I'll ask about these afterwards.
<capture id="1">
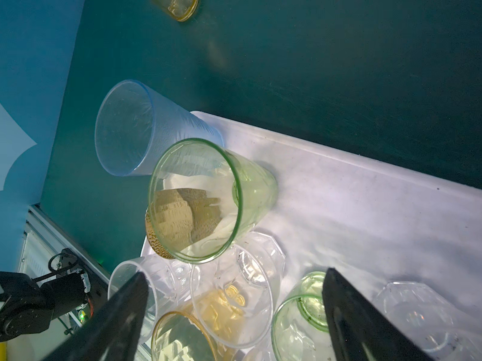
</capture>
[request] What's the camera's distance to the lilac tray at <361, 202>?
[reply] Around 22.4 cm.
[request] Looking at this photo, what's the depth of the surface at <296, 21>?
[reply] Around 25.5 cm.
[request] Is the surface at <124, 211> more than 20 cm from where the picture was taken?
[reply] Yep.
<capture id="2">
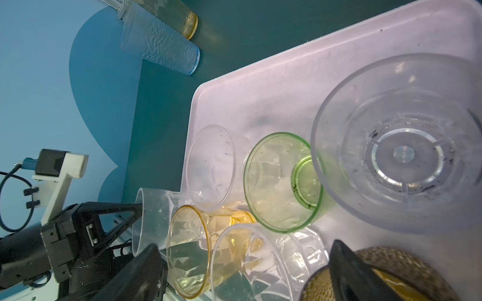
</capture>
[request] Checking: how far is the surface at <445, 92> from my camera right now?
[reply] Around 10.7 cm.
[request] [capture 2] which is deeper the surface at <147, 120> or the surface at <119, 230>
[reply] The surface at <147, 120>.
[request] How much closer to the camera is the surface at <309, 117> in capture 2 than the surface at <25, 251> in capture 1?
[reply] 32.2 cm.
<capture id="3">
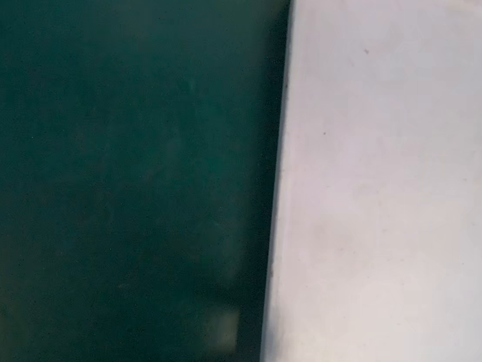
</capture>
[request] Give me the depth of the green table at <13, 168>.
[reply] Around 9.3 cm.
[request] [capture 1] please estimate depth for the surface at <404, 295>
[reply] Around 20.9 cm.
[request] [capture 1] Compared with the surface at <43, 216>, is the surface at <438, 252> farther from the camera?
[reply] Nope.
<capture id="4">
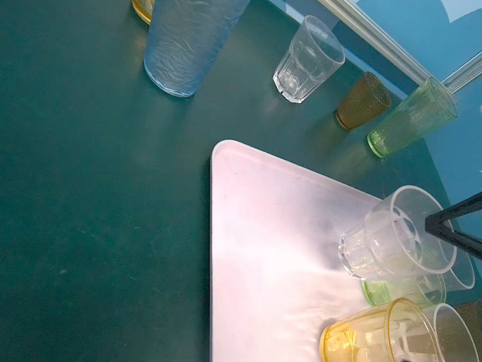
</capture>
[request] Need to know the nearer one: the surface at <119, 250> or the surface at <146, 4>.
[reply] The surface at <119, 250>.
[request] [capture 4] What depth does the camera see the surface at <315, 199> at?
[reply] Around 37.3 cm.
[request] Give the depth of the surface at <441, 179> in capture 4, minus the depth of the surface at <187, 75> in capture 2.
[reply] 30.3 cm.
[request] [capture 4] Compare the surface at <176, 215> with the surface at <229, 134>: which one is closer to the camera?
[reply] The surface at <176, 215>.
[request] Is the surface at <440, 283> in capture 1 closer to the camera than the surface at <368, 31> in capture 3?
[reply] Nope.
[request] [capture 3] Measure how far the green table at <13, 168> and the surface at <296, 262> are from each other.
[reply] Around 9.9 cm.
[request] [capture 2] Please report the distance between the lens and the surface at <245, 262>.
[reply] Around 20.0 cm.
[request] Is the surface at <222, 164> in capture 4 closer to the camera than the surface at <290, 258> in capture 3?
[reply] Nope.
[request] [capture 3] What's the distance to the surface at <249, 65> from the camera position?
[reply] Around 11.5 cm.
